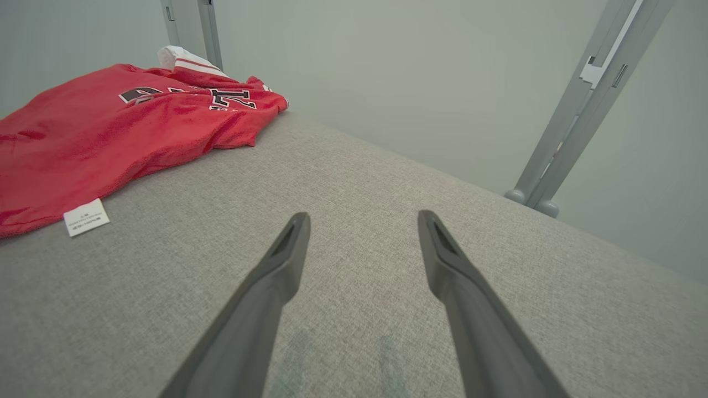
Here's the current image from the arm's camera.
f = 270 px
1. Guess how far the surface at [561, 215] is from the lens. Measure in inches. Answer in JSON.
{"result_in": 21.6}
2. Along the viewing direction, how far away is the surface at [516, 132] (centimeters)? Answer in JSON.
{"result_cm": 52.4}
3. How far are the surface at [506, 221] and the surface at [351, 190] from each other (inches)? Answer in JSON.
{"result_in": 6.0}
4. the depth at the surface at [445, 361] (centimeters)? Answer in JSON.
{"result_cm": 14.4}
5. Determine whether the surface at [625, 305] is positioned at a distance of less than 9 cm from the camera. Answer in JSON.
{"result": false}
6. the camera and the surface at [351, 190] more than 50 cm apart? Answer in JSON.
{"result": false}
